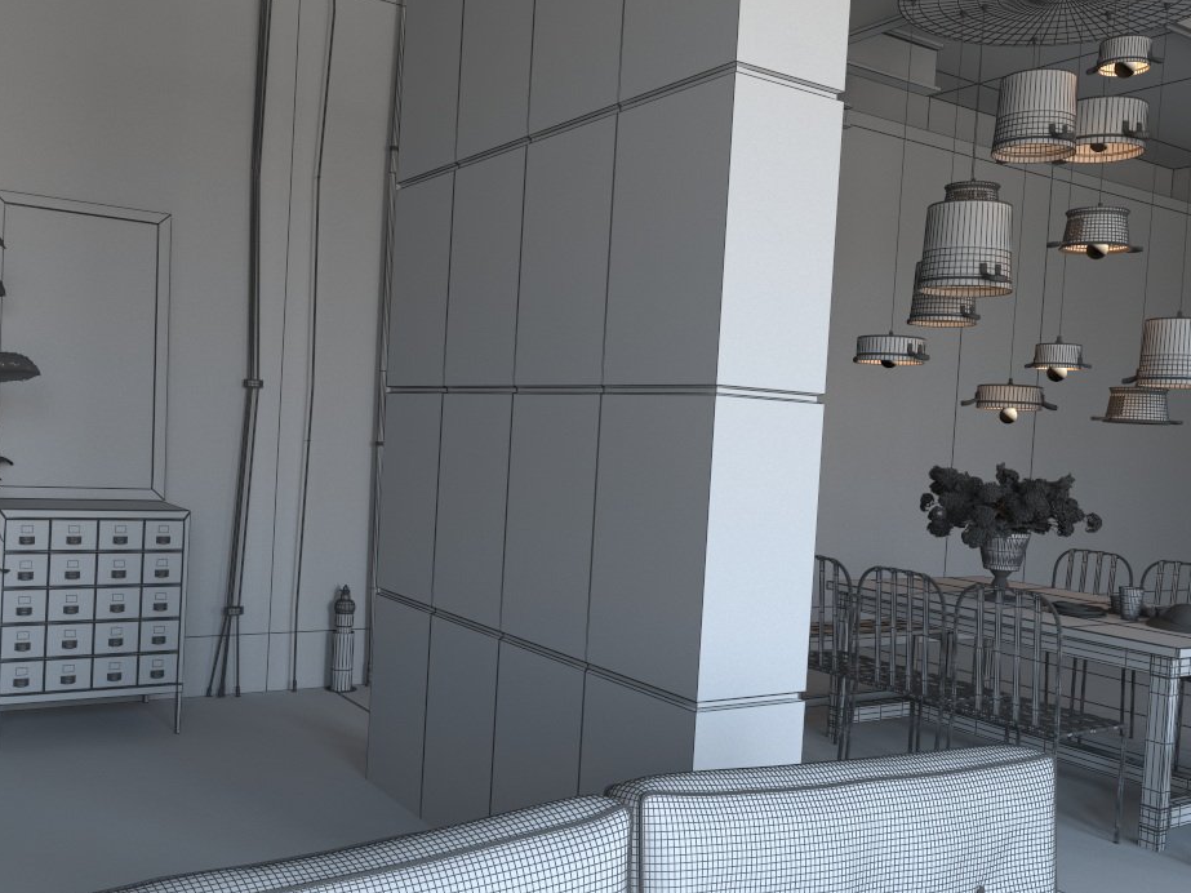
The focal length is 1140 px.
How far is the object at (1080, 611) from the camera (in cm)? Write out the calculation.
Opposite edges: (1053, 605), (1106, 612)
Real span: about 23.9 cm
Span in pixels = sqrt((1106 - 1053)^2 + (612 - 605)^2) = 53 px
Depth = focal length * real span / span in pixels = 1140 * 23.9 / 53 = 514.1 cm
